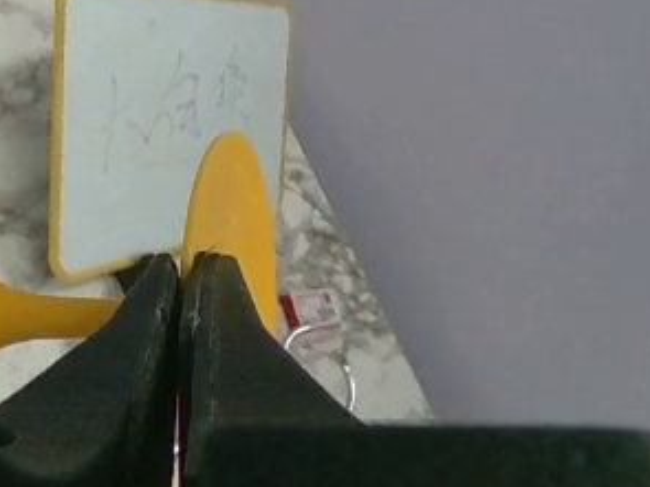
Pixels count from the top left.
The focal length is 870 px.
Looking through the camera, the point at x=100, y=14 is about 569 millimetres away.
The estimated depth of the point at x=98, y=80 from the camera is 580 millimetres.
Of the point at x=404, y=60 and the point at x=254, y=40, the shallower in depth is the point at x=254, y=40.
